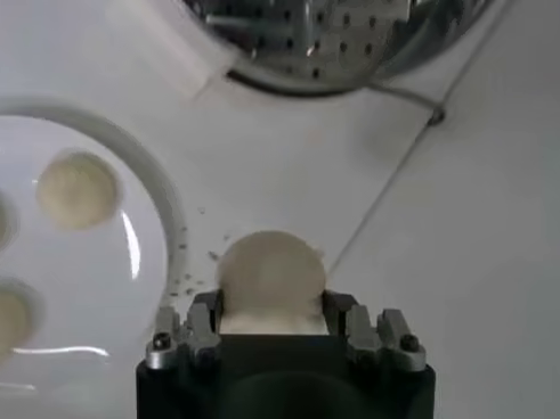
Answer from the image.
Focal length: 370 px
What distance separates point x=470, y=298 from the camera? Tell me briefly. About 62.4 centimeters from the camera.
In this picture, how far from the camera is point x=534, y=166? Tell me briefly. Around 59.6 centimeters.
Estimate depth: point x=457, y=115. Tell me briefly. About 54.8 centimeters.
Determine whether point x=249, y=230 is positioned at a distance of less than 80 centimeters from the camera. Yep.
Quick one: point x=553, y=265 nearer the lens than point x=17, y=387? Nope.
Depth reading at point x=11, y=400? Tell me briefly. 46.0 centimeters from the camera.
